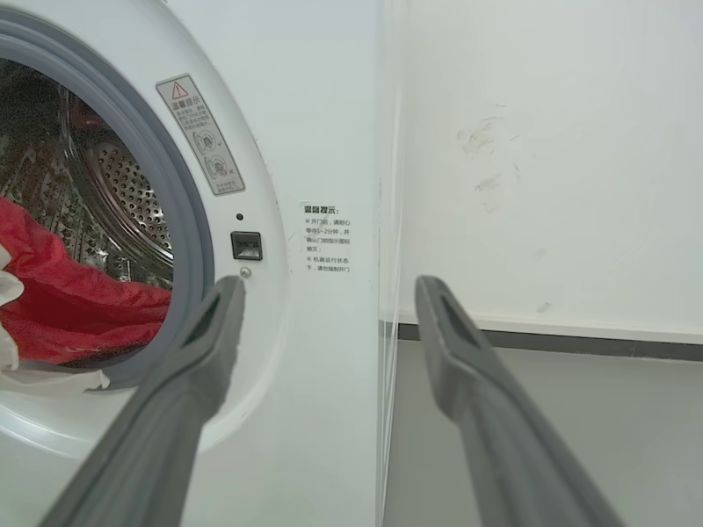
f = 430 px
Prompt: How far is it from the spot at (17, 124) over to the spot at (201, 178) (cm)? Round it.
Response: Looks like 49 cm.

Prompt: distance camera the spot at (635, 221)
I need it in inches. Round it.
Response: Close to 33 in.

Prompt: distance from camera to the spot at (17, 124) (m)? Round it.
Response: 0.58 m, roughly.

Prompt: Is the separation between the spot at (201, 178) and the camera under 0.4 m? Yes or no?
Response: Yes.

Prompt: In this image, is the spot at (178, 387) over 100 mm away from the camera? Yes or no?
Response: No.

